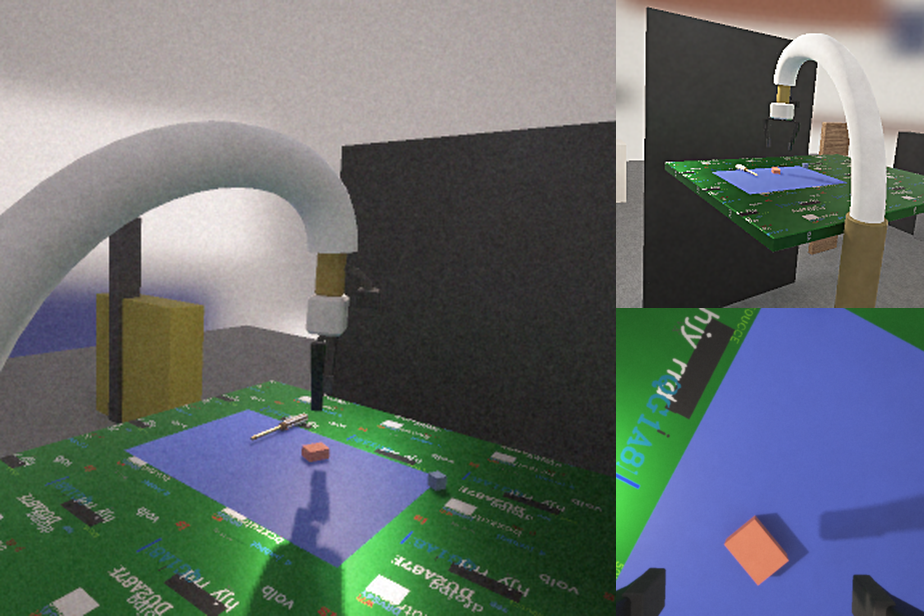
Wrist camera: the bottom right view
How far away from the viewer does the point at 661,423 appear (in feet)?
0.770

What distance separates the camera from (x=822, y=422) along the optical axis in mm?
237

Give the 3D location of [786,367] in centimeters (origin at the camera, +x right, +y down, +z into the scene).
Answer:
(1.1, -6.4, 23.6)

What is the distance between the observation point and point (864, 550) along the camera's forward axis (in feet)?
0.786

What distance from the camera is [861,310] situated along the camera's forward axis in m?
0.237

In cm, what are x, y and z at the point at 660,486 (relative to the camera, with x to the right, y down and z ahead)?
(-7.5, 1.7, 23.5)

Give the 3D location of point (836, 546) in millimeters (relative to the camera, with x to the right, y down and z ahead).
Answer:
(46, 58, 239)

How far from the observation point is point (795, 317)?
236 mm

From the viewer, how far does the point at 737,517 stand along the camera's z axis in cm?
23.7

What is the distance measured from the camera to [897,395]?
238mm

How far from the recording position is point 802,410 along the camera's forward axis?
0.237 m

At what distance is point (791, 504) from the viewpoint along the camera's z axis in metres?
0.238
